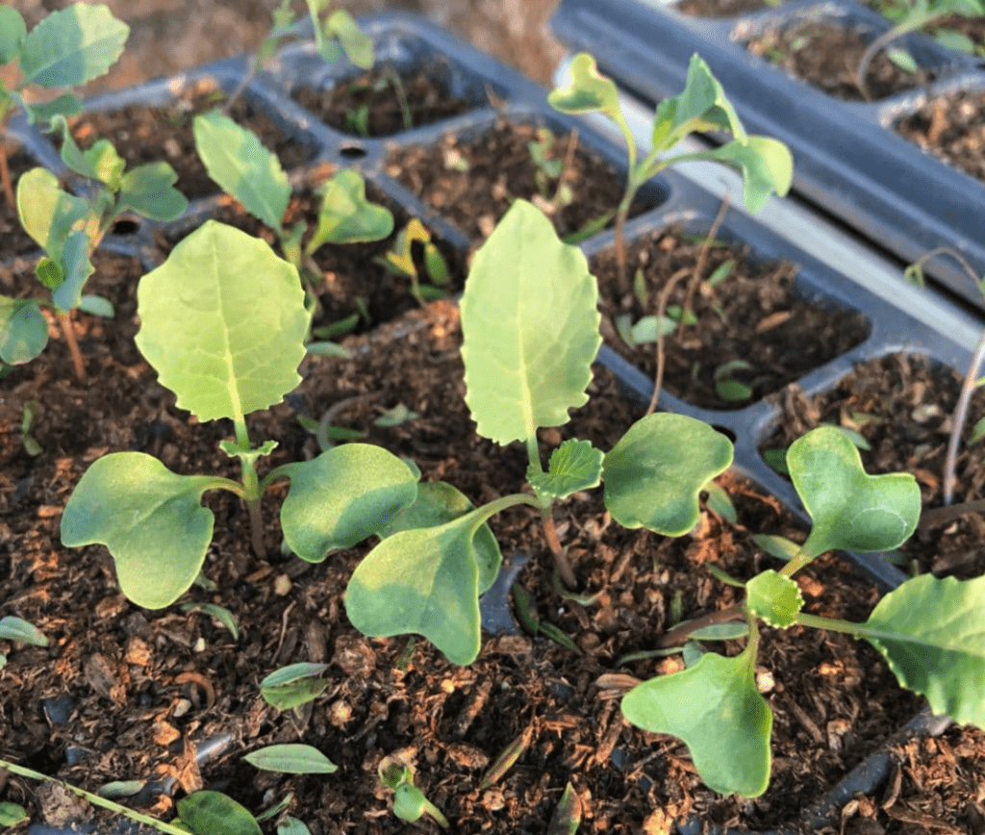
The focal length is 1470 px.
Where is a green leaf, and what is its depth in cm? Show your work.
Position in the image: (528, 328)
Endpoints: (520, 439), (532, 206)
Apparent size = sqrt((532 - 520)^2 + (439 - 206)^2) = 233 px
True size ≈ 3.2 cm
Distance = focal length * true size / apparent size = 1470 * 3.2 / 233 = 20.2 cm
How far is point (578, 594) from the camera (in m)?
0.234
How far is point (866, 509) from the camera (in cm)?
20.6
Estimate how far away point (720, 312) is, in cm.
29.3
